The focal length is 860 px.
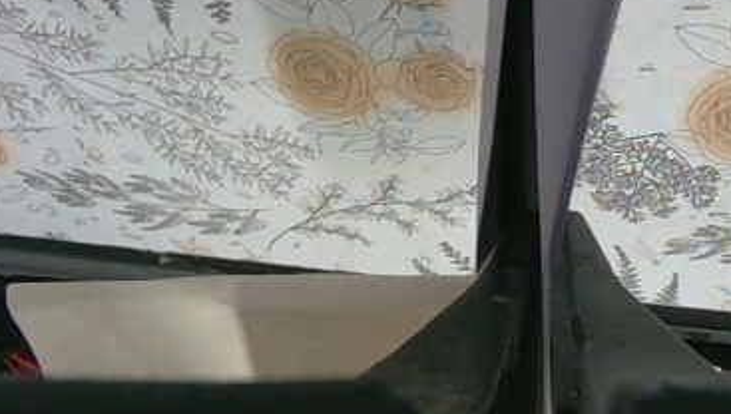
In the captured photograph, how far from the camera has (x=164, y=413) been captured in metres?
0.04

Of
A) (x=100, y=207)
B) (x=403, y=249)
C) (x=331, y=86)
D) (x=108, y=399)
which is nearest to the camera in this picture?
(x=108, y=399)

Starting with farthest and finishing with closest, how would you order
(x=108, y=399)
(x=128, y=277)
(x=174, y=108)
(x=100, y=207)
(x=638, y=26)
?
(x=128, y=277) → (x=100, y=207) → (x=174, y=108) → (x=638, y=26) → (x=108, y=399)

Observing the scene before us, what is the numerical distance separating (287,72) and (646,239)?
14.9 cm

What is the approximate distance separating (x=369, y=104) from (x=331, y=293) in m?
0.17

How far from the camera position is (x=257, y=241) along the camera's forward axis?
15.73 inches

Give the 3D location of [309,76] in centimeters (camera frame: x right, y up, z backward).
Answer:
(-1.9, 4.7, -31.3)

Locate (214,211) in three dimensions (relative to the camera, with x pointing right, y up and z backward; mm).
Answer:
(-62, -1, -391)

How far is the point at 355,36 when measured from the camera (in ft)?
0.96

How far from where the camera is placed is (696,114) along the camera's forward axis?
27.1cm

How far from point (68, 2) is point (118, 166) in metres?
0.08

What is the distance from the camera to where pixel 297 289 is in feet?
0.52

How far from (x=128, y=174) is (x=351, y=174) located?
101 mm

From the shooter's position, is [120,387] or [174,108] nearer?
[120,387]

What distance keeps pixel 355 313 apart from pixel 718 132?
6.75 inches

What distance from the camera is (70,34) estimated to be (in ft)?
1.09

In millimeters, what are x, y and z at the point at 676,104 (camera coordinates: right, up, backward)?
(102, 33, -271)

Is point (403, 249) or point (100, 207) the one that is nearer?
point (403, 249)

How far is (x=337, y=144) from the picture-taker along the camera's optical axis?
0.34 metres

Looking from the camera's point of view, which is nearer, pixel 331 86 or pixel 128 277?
pixel 331 86

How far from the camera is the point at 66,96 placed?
362 mm

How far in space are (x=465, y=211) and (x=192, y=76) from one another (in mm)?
114

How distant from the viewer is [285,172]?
0.36 metres
